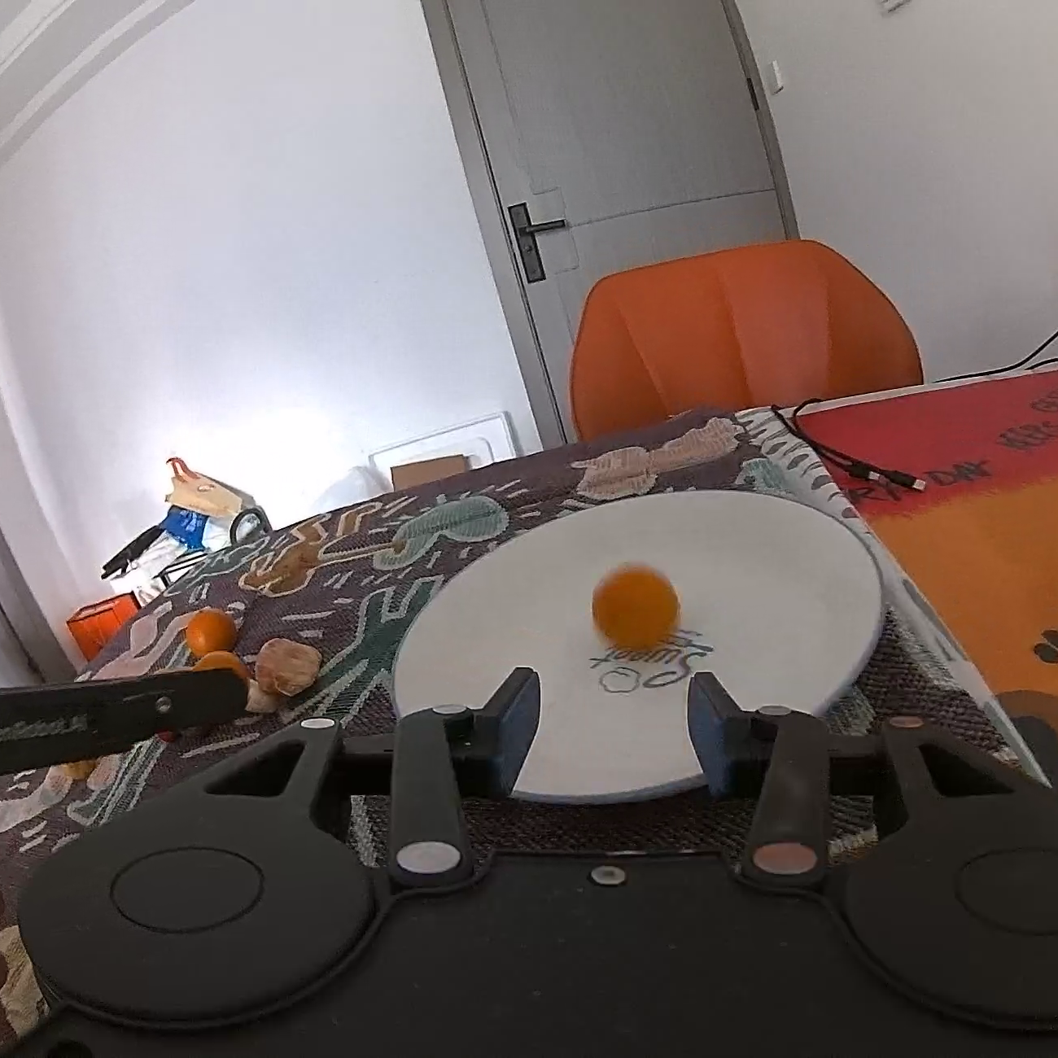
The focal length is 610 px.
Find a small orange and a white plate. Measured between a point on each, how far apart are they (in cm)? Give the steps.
Small orange: pixel (634, 604), depth ≈ 26.0 cm
White plate: pixel (779, 589), depth ≈ 26.6 cm
Offset in the image plane ≈ 6.6 cm
Depth offset = 26.6 - 26.0 = 0.6 cm
Distance = √(offset in the image plane² + depth offset²) = √(6.6² + 0.6²) = 6.6 cm
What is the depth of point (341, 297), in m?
1.587
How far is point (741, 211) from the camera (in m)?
1.544
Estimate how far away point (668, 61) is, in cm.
133.8
